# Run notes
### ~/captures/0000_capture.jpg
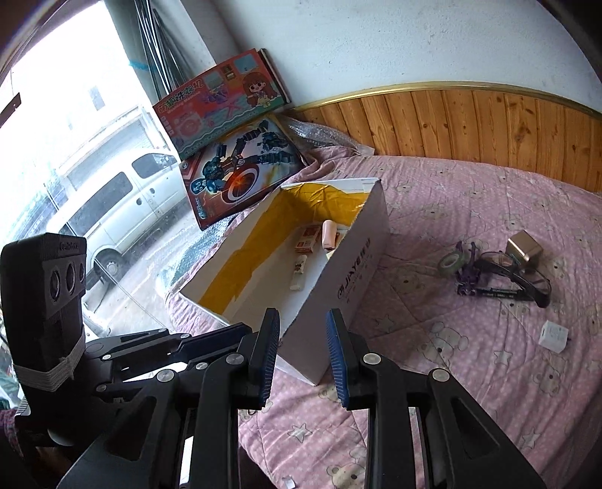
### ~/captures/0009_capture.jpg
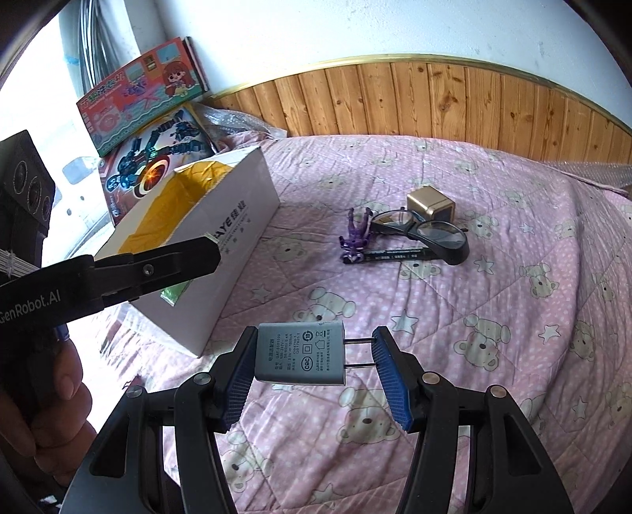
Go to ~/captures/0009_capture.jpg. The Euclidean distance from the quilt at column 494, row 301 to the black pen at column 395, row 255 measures 13 centimeters.
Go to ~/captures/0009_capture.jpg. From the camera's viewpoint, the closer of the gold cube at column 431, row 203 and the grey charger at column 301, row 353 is the grey charger.
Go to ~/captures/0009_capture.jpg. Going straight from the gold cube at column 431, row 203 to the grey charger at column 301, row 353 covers 26 centimeters.
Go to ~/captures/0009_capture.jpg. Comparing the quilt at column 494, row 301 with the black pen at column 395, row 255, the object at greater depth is the black pen.
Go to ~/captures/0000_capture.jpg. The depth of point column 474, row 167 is 45 centimeters.
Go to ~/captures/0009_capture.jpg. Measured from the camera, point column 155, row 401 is 6 centimeters away.
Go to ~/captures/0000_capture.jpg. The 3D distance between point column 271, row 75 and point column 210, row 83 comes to 24 centimeters.
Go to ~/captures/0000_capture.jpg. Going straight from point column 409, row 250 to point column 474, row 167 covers 36 centimeters.
